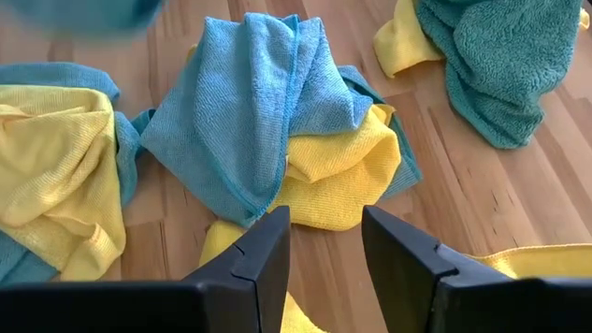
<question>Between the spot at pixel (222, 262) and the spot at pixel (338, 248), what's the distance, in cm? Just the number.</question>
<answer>20.5</answer>
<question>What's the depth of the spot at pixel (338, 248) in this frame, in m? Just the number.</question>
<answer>0.257</answer>
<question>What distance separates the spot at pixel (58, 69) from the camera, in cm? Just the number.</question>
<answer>31.2</answer>
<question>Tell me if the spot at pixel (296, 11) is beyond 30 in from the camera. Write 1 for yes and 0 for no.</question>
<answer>0</answer>
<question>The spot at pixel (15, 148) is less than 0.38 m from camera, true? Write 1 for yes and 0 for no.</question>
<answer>1</answer>
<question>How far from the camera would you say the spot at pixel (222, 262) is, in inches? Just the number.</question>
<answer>2.6</answer>
